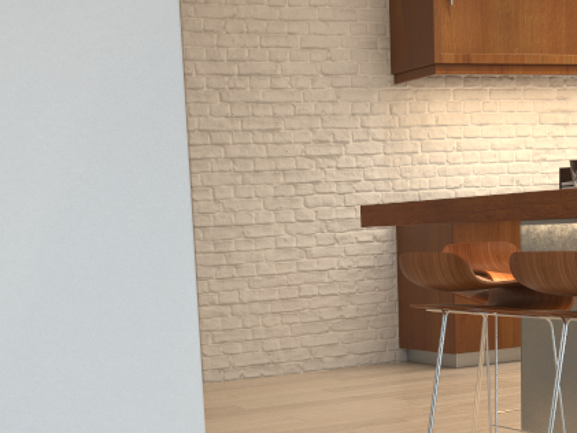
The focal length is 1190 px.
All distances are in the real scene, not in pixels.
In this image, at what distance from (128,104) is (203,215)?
15.5 ft

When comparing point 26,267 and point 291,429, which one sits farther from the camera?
point 291,429

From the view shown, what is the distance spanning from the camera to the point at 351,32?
7.35 meters

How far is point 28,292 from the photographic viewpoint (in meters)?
2.06

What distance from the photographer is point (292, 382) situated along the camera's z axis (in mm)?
6707

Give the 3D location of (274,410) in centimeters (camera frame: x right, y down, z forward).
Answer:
(-6, 92, 570)

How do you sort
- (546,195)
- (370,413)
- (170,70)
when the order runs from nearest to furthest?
1. (170,70)
2. (546,195)
3. (370,413)

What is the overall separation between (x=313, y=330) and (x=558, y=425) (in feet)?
11.2

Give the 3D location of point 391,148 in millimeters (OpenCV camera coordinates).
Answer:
(612, -386, 7461)

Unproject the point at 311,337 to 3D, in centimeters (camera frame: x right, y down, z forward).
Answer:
(14, 72, 718)

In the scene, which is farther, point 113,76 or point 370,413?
point 370,413

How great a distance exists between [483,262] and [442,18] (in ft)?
9.45

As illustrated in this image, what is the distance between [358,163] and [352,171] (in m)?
0.06

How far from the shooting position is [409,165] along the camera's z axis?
7514mm

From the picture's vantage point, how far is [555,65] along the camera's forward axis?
748 centimetres

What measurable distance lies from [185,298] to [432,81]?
559cm

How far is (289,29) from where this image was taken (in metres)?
7.17

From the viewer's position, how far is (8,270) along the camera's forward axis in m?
2.05

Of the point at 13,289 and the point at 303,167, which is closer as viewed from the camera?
the point at 13,289

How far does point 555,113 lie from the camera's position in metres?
8.03

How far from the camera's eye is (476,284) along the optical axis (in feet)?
11.3

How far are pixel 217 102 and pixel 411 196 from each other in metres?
1.38

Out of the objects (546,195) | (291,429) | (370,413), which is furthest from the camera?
(370,413)
